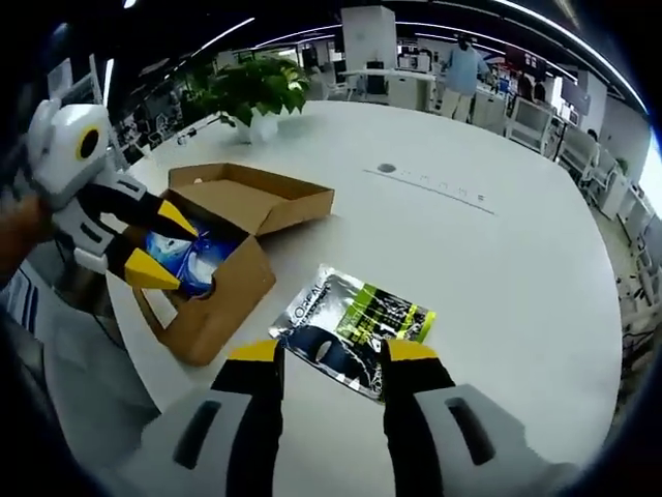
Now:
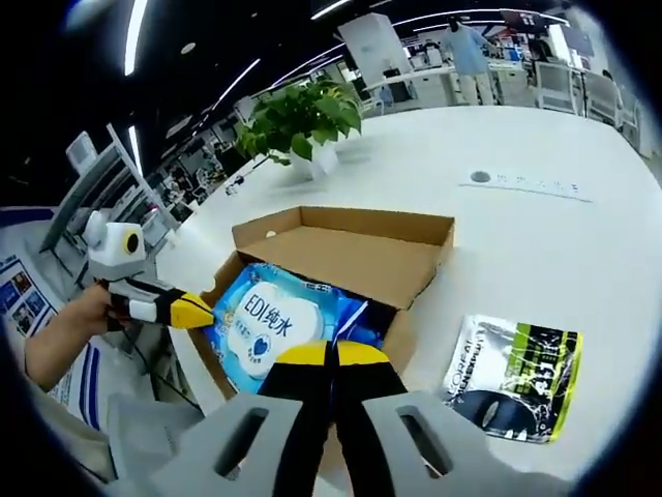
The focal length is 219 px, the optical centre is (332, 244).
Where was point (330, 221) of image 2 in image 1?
[245, 178]
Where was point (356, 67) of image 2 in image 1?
[343, 50]
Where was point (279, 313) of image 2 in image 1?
hidden
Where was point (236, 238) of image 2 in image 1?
[170, 179]
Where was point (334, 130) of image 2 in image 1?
[279, 105]
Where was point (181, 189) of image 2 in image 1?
[138, 131]
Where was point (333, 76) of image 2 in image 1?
[319, 52]
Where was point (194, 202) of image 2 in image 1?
[147, 146]
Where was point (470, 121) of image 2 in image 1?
[410, 124]
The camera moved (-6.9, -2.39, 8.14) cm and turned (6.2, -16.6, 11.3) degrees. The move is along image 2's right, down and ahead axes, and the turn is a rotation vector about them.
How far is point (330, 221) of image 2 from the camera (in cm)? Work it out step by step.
Same point in image 1: (245, 178)
Lens distortion: too large to triangulate
Depth: about 38.3 cm
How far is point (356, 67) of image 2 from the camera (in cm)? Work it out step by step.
Same point in image 1: (343, 50)
Lens distortion: too large to triangulate
Depth: about 417.0 cm
